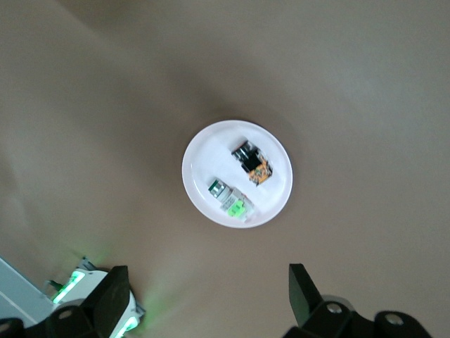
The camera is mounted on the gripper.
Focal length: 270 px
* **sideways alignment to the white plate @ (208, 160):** Left: 1.7 centimetres.
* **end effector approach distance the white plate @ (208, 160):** 30.5 centimetres.
